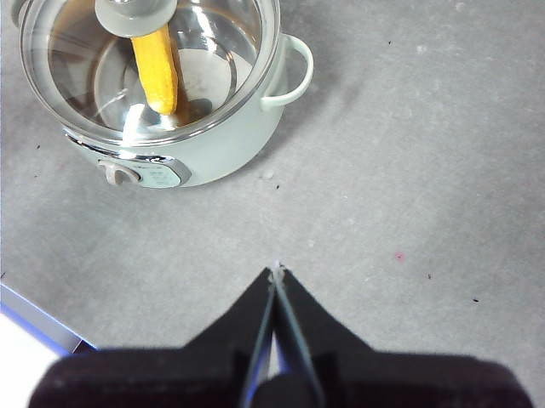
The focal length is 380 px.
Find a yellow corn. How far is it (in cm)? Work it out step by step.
Location: (157, 73)
Opposite edges: (149, 34), (167, 115)
Apparent span = √((167 − 149)² + (115 − 34)²) = 83 px
Actual span ≈ 7.4 cm
Depth = focal length × actual span ÷ apparent span = 380 × 7.4 ÷ 83 = 33.9 cm
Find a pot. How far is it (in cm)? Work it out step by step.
Location: (196, 149)
Opposite edges: (34, 94), (303, 94)
Apparent span = 303 − 34 = 269 px
Actual span ≈ 23.0 cm
Depth = focal length × actual span ÷ apparent span = 380 × 23.0 ÷ 269 = 32.5 cm
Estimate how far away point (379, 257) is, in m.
0.430
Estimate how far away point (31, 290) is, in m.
0.434
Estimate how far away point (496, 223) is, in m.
0.434
